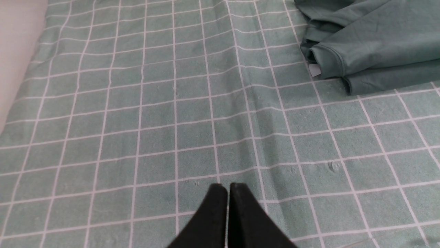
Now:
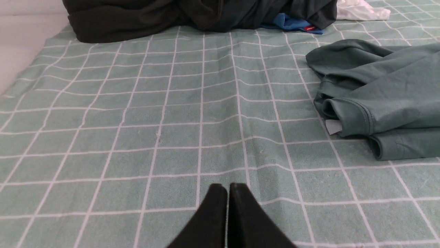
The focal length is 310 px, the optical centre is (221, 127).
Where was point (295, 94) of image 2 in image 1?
[284, 39]
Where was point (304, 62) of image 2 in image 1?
[292, 3]
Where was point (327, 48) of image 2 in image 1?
out of view
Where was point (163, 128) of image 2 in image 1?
[177, 82]
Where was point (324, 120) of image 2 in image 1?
[308, 64]
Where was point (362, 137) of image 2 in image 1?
[338, 77]
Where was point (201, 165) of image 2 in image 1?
[213, 112]
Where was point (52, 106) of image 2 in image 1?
[79, 69]
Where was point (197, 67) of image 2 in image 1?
[195, 16]
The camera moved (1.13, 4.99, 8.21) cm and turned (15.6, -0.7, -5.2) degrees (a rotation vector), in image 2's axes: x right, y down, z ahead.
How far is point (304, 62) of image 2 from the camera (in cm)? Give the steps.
Match in image 1: (292, 3)
Lens distortion: small
Without the rotation = (292, 3) rotated by (-15.6, 0.7, 5.2) degrees = (298, 100)
Shift in y = 100 − 62 = 38 px
Pixels from centre = 100 − 127 = -27 px
Depth = (focal length × move down − pixels from centre × move ahead) ÷ shift = (310 × 4.99 − (-27) × 8.21) ÷ 38 = (1546.9 − (-221.67)) ÷ 38 = 1768.57 ÷ 38 = 46.5 cm
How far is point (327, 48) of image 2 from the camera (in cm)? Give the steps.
Match in image 1: out of view, so can't triangulate
Depth ≈ 45.5 cm
